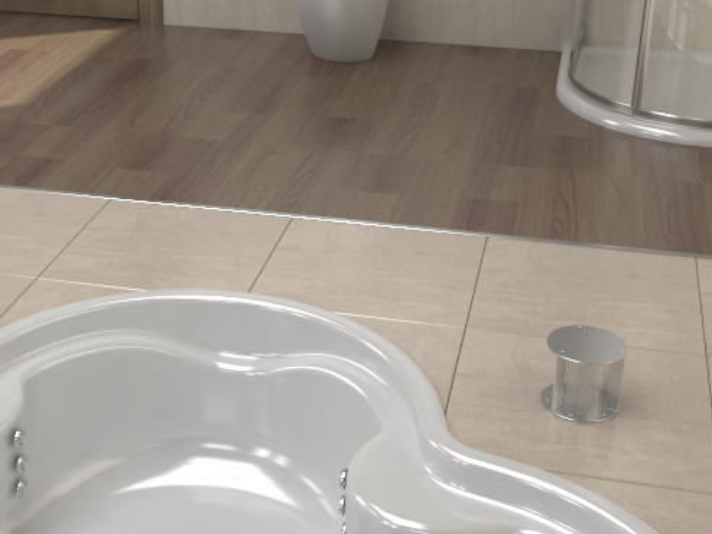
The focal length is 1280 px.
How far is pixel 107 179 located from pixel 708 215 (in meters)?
1.61

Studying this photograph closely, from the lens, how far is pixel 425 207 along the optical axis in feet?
11.1

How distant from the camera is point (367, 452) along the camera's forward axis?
244 centimetres

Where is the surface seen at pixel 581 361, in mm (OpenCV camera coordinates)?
(417, 176, 2419)

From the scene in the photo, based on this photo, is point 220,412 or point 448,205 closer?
point 220,412

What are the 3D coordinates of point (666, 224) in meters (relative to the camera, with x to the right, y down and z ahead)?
(0.79, -0.11, 3.34)

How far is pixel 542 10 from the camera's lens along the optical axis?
4679mm

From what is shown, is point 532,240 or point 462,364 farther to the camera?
point 532,240

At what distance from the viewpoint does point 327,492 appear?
281 centimetres

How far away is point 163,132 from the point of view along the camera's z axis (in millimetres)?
3869

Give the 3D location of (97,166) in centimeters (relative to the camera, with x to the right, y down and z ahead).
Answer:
(-73, -29, 360)

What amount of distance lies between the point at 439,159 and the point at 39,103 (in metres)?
1.33

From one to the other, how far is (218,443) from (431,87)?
1.81 m

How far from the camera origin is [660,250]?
3183mm

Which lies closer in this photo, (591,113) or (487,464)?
(487,464)

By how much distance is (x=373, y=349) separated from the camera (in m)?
2.68

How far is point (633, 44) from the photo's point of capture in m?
3.89

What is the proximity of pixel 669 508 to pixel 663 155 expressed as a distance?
1.76 m

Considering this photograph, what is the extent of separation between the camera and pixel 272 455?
9.53 ft

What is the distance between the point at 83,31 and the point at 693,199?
249 centimetres

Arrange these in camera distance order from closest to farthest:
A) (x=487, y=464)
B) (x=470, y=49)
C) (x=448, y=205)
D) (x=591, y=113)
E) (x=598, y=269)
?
(x=487, y=464)
(x=598, y=269)
(x=448, y=205)
(x=591, y=113)
(x=470, y=49)

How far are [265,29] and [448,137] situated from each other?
1306 mm

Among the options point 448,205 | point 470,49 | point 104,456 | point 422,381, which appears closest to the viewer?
point 422,381
